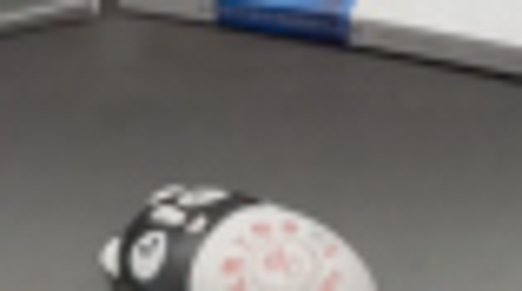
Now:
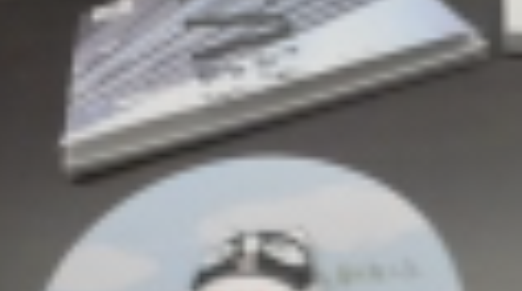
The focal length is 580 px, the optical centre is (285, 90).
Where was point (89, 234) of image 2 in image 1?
out of view
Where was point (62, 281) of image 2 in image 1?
out of view
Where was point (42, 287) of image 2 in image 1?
out of view
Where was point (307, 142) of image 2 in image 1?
out of view
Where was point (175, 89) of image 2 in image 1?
out of view
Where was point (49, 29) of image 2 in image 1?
out of view
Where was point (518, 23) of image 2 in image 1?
out of view
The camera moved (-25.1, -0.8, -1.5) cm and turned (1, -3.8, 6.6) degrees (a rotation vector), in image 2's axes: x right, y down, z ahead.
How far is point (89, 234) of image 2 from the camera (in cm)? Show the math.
Same point in image 1: out of view, so can't triangulate
Depth ≈ 32.1 cm
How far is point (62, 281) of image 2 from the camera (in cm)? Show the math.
Same point in image 1: out of view, so can't triangulate
Depth ≈ 29.5 cm
